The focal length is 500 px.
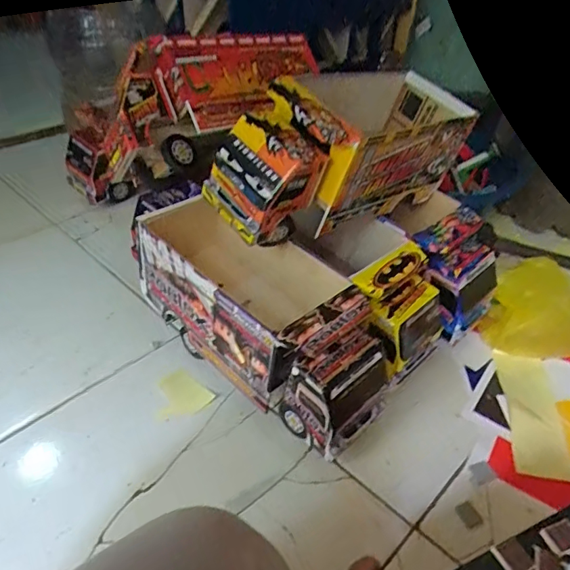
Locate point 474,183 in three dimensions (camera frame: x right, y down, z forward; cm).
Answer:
(36.7, -19.6, 96.2)

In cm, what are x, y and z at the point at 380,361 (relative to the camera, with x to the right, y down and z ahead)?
(10.6, 8.5, 55.0)

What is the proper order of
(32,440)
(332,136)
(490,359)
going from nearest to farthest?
1. (332,136)
2. (32,440)
3. (490,359)

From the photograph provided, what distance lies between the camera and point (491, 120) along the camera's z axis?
3.256 feet

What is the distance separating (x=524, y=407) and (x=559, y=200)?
505 millimetres

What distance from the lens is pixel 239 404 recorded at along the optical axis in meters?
0.64

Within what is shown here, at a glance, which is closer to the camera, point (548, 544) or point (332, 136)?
point (548, 544)

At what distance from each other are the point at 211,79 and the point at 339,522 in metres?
0.60

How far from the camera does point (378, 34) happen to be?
152.8 centimetres

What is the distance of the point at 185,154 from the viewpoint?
67.6cm

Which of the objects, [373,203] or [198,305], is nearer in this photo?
[198,305]

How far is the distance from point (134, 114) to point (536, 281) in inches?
22.65

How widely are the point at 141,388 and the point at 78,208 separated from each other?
46.4 centimetres

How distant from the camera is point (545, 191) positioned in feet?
3.18

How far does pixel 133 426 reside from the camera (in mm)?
598

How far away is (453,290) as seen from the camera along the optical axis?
653 millimetres

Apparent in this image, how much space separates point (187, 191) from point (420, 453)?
19.02 inches

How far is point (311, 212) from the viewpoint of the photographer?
23.13 inches

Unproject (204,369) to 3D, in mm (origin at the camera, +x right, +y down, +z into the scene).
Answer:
(-109, 114, 670)

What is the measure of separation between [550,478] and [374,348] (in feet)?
0.84

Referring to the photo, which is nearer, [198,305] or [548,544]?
[548,544]

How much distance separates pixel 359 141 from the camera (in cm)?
50.9

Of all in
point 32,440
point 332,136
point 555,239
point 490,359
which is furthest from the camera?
point 555,239
